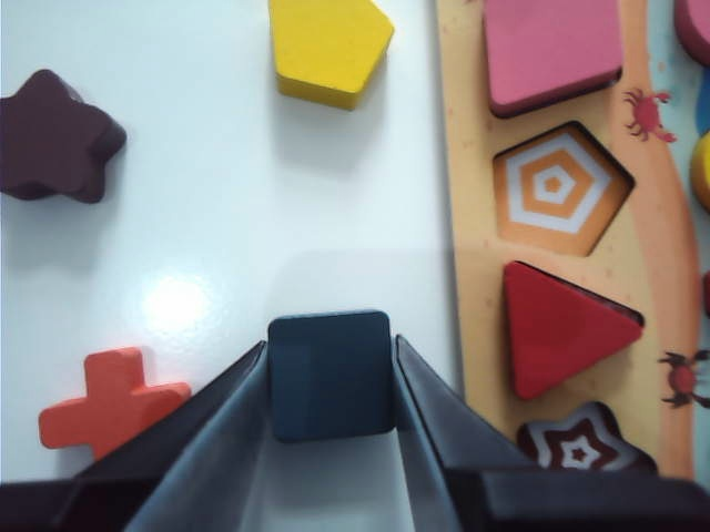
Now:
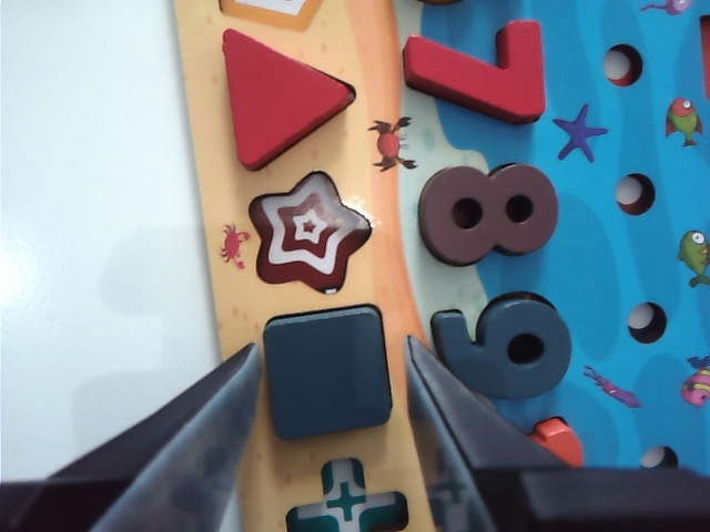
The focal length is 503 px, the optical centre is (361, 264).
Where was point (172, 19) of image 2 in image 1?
[450, 241]
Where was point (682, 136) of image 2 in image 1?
out of view
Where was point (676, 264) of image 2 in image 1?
out of view
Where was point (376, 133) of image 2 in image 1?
[672, 370]
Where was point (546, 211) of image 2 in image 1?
out of view
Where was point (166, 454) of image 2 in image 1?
on the gripper
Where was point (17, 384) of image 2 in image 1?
out of view
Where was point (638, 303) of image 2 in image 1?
out of view
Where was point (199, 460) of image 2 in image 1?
on the gripper
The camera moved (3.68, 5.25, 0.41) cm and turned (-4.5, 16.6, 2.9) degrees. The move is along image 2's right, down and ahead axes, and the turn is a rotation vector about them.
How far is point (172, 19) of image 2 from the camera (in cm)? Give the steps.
Match in image 1: (450, 241)
Lens distortion: small
With the camera's turn undone = (450, 241) rotated by (4.5, -16.6, -2.9) degrees = (301, 201)
Disparity in y = 201 - 19 = 182 px
Pixels from centre = 201 - 264 = -63 px
Depth = (focal length · move down - pixels from centre · move ahead) / disparity = (503 · 5.25 - (-63) · 0.41) / 182 = (2640.75 - (-25.83)) / 182 = 2666.58 / 182 = 14.7 cm
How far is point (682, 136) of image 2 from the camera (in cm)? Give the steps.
Match in image 1: out of view, so can't triangulate
Depth by eye ≈ 15.5 cm
